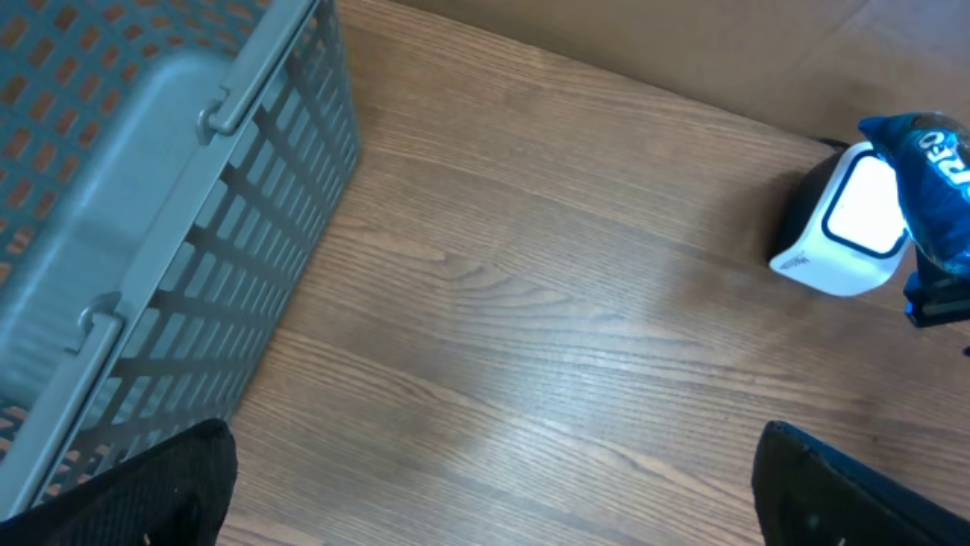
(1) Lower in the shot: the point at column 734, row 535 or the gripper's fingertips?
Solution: The point at column 734, row 535 is lower in the shot.
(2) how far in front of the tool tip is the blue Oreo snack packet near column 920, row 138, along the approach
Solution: The along-axis distance from the fingertips to the blue Oreo snack packet near column 920, row 138 works out to 25.0 cm.
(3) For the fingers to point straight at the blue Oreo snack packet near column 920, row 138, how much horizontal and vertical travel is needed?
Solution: Centering the claw on the blue Oreo snack packet near column 920, row 138 means moving it 27.9 cm right and 1.3 cm up.
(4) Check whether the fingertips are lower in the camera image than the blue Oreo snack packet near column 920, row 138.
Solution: Yes.
